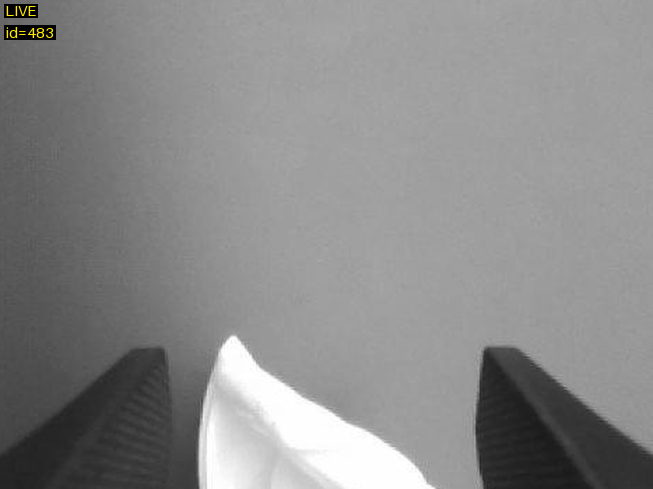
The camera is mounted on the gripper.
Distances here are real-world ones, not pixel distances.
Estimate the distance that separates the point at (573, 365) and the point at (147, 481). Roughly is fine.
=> 6 in
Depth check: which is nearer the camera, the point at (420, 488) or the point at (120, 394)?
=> the point at (120, 394)
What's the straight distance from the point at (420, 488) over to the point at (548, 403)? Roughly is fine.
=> 4 in
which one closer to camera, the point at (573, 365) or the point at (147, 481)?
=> the point at (147, 481)
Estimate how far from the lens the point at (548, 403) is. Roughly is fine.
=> 4 in
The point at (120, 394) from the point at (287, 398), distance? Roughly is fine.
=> 4 in
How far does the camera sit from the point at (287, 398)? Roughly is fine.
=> 8 in
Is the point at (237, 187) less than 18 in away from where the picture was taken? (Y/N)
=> Y
